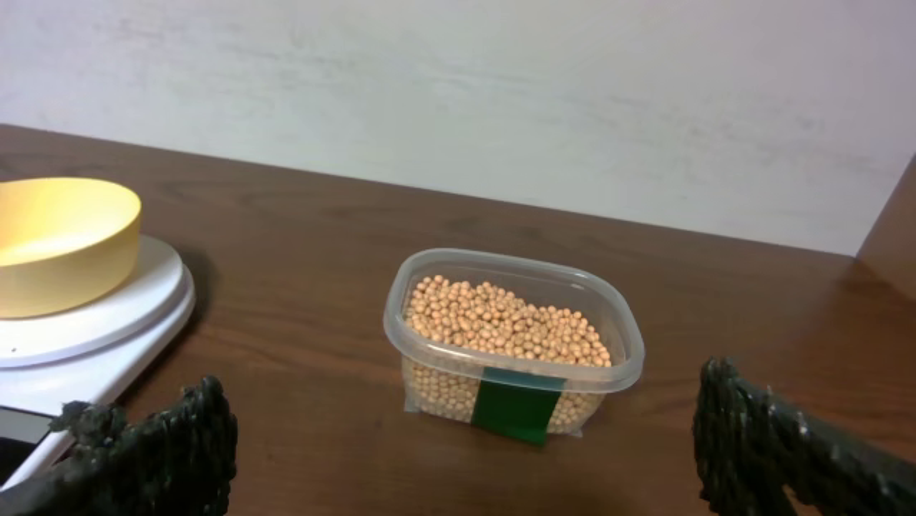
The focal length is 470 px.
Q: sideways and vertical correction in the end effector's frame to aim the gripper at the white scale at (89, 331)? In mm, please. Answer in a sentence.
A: The sideways and vertical offset from the gripper's axis to the white scale at (89, 331) is 219 mm left and 84 mm down.
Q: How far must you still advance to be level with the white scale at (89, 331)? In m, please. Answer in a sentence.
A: In the pointing direction, the distance still to close between the jaws and the white scale at (89, 331) is 0.158 m.
